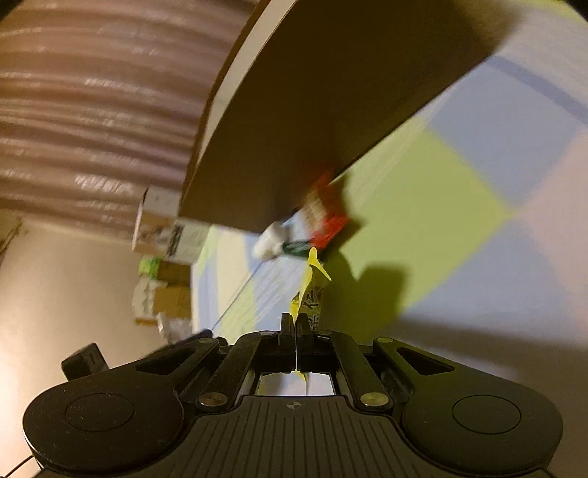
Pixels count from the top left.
3D distance between the point at x=306, y=187 and the brown container box at x=330, y=110 ... 9.9cm
the small white bottle at x=270, y=241 compared to the white product box at x=165, y=228, nearer ... the small white bottle
camera range to the point at x=407, y=126 ... 17.9cm
how much farther the dark green tube at x=296, y=247 is than the brown container box at x=330, y=110 ... 9.6cm
camera range to the red snack bar at x=326, y=217 ... 21.6cm
